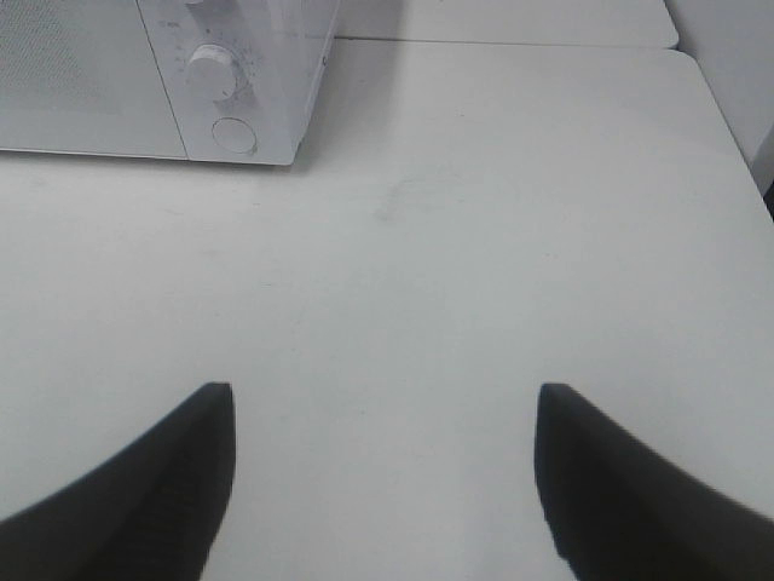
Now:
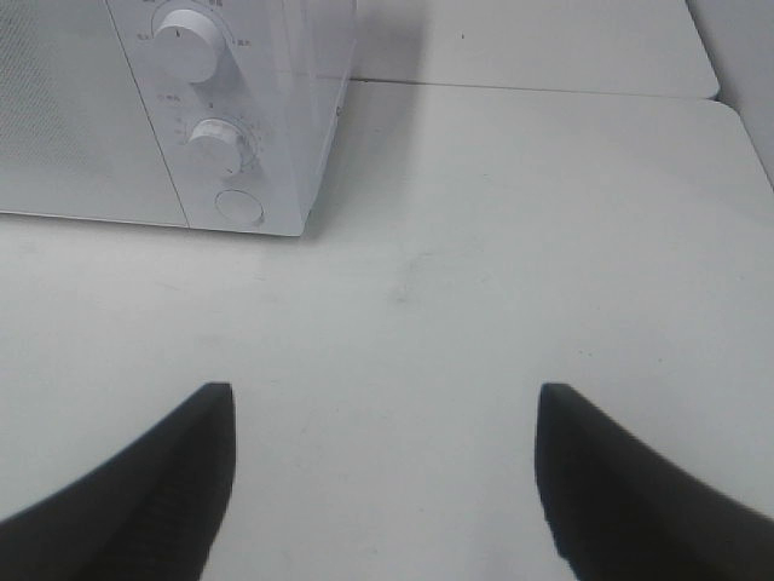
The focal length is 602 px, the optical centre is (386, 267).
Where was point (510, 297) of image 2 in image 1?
[485, 214]
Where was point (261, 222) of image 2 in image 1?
[255, 151]
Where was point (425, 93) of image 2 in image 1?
[405, 48]
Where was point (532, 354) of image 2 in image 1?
[505, 259]
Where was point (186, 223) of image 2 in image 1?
[185, 155]
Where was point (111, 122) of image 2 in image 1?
[117, 51]
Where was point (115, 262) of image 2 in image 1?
[120, 191]
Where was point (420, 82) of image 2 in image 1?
[401, 39]
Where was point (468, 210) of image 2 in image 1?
[447, 144]
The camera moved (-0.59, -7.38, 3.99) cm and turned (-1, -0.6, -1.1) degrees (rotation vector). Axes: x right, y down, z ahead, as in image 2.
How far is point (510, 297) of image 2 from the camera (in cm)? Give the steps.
Same point in image 1: (485, 214)
Lens distortion: small
With the camera's turn undone = (485, 214) rotated by (1, 0.6, 1.1) degrees = (493, 205)
Shift in y = 205 - 297 = -92 px
Pixels from centre = 205 - 267 = -62 px
Depth = (focal length · move down - pixels from centre · move ahead) / shift = (602 · (-7.38) - (-62) · 3.99) / (-92) = (-4442.76 - (-247.38)) / (-92) = -4195.38 / (-92) = 45.6 cm
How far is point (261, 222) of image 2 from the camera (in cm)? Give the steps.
Same point in image 1: (255, 151)
Lens distortion: small
With the camera's turn undone = (255, 151) rotated by (1, 0.6, 1.1) degrees = (263, 138)
Shift in y = 138 - 222 = -84 px
Pixels from centre = 138 - 267 = -129 px
Depth = (focal length · move down - pixels from centre · move ahead) / shift = (602 · (-7.38) - (-129) · 3.99) / (-84) = (-4442.76 - (-514.71)) / (-84) = -3928.05 / (-84) = 46.8 cm
